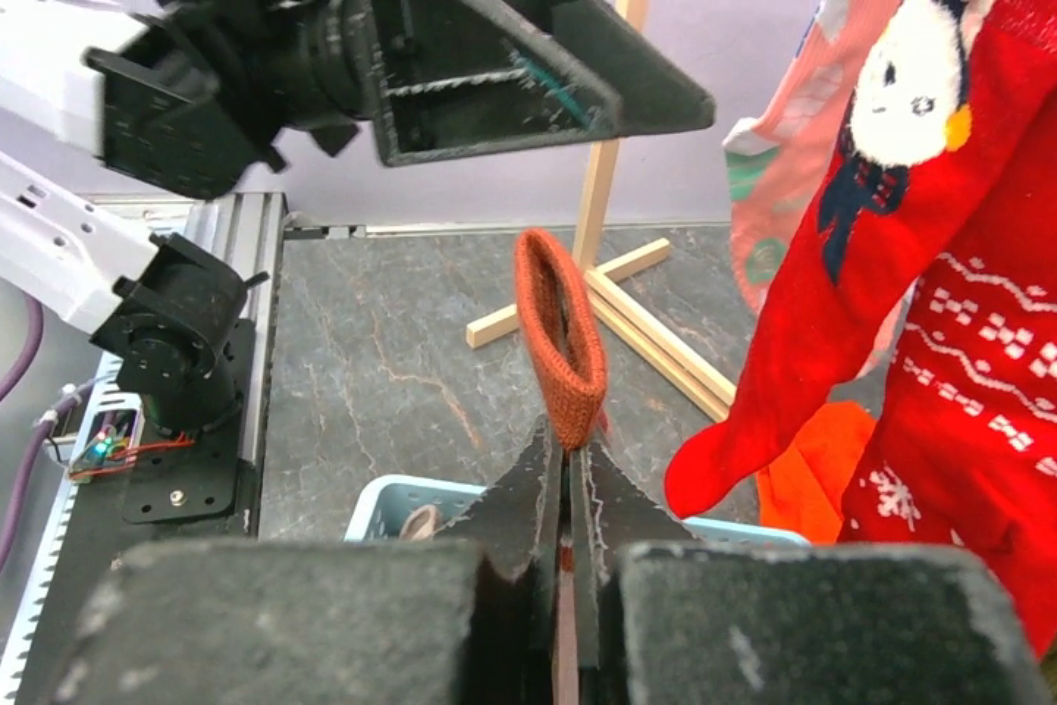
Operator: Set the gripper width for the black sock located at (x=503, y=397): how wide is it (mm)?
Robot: I can't see the black sock here.
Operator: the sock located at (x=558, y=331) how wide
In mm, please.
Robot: It measures about 14 millimetres.
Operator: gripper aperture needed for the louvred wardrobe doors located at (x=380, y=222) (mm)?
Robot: I'd need a view that shows the louvred wardrobe doors, and this one doesn't.
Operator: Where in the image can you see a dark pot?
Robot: I can't tell, because I don't see any dark pot.
